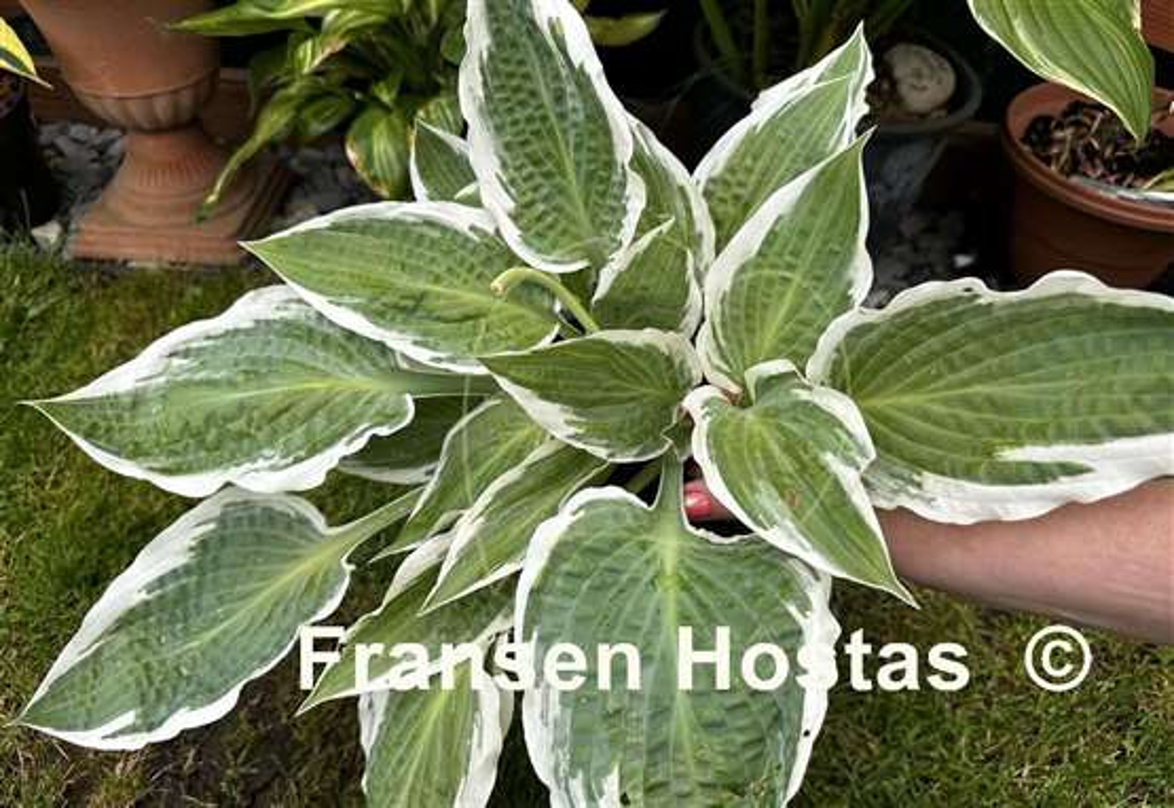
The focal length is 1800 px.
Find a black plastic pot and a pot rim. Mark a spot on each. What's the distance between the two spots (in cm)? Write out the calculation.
Black plastic pot: at (885, 147), depth ≈ 154.2 cm
Pot rim: at (881, 125), depth ≈ 153.1 cm
Offset in the image plane ≈ 1.7 cm
Depth offset = 154.2 - 153.1 = 1.1 cm
Straight-line distance = sqrt(offset in the image plane^2 + depth offset^2) = sqrt(1.7^2 + 1.1^2) = 2.0 cm
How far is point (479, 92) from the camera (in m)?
1.094
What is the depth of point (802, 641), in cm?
102.0
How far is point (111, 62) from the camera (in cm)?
154.8
